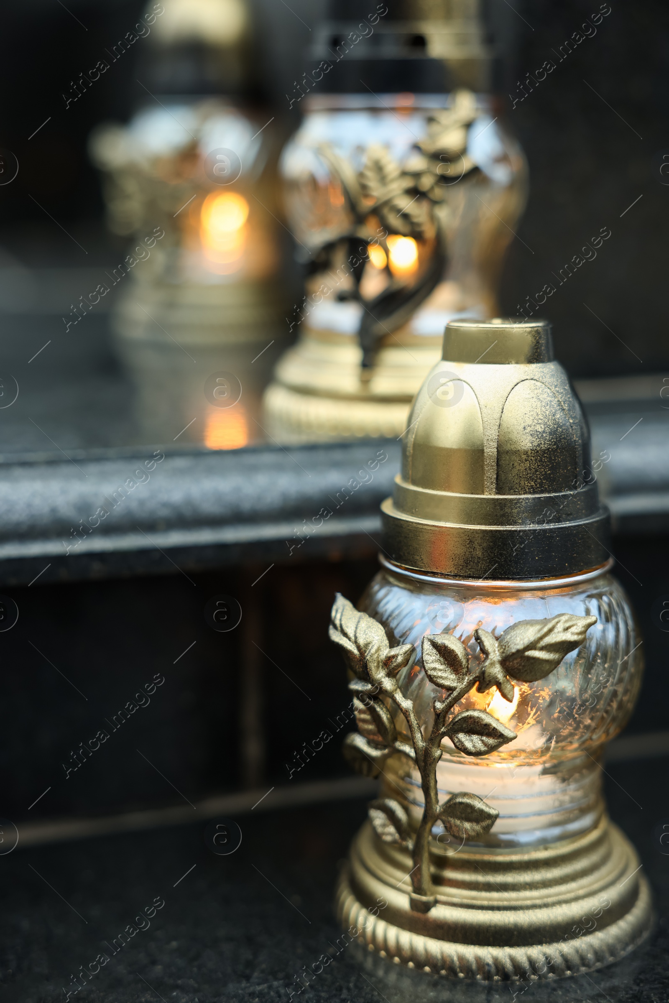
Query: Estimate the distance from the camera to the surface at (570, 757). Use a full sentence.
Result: From the viewpoint of this photo, the surface at (570, 757) is 0.562 m away.
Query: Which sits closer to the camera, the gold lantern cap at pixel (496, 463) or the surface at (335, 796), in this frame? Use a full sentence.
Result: Of the gold lantern cap at pixel (496, 463) and the surface at (335, 796), the shallower in depth is the gold lantern cap at pixel (496, 463).
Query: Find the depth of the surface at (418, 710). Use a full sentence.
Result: The surface at (418, 710) is at a depth of 0.549 m.
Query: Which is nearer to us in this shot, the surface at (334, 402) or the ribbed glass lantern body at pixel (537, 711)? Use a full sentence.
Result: Between the surface at (334, 402) and the ribbed glass lantern body at pixel (537, 711), the one that comes first in depth is the ribbed glass lantern body at pixel (537, 711).
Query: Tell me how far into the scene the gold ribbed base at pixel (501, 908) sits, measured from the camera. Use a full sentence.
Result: The estimated depth of the gold ribbed base at pixel (501, 908) from the camera is 0.554 m.
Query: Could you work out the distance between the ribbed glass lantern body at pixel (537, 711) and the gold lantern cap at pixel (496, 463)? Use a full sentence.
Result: The vector from the ribbed glass lantern body at pixel (537, 711) to the gold lantern cap at pixel (496, 463) has a length of 0.079 m.
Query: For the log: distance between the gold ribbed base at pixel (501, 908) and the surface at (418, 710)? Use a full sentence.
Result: In the real scene, the gold ribbed base at pixel (501, 908) and the surface at (418, 710) are separated by 0.070 m, point to point.
